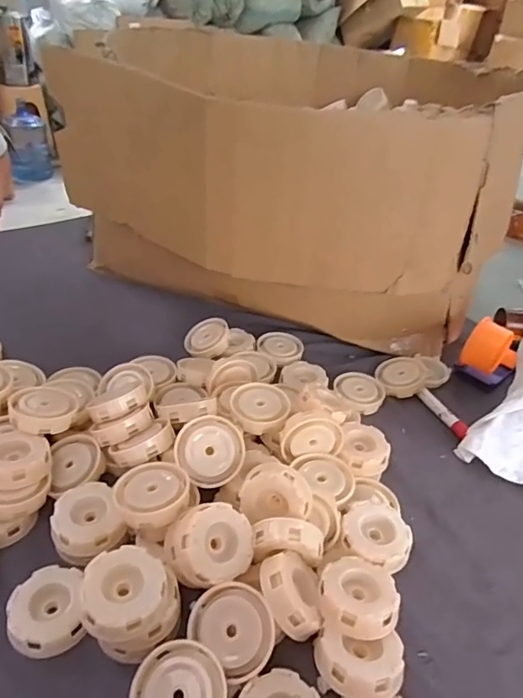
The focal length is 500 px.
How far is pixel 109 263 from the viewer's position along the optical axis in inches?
33.42

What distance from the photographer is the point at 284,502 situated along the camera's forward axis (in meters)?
0.46

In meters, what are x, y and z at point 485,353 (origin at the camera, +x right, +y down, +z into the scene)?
(0.313, 0.007, 0.705)

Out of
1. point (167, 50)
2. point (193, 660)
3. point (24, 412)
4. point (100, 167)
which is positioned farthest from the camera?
point (167, 50)

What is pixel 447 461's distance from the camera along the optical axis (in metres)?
0.59

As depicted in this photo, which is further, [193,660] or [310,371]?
[310,371]

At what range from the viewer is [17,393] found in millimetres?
540

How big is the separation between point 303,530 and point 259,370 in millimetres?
286

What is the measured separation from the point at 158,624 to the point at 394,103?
993mm

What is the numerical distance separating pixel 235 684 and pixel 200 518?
12.2cm

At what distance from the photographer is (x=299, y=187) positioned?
598 millimetres

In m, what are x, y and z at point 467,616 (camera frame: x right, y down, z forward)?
(0.183, 0.237, 0.448)

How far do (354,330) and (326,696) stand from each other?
0.49 metres

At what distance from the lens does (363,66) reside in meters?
1.05

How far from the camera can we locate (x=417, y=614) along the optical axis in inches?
17.69

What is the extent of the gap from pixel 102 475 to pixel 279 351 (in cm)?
29.5

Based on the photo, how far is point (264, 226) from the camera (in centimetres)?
62.8

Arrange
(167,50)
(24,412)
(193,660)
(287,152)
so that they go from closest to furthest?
(193,660) → (24,412) → (287,152) → (167,50)

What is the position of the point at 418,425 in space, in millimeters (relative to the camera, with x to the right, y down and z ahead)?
(201, 97, 645)

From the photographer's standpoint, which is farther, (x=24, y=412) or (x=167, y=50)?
(x=167, y=50)

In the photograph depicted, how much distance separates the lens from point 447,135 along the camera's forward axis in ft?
1.85

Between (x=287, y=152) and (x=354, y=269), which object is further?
(x=354, y=269)

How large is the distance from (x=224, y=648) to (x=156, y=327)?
1.554 ft
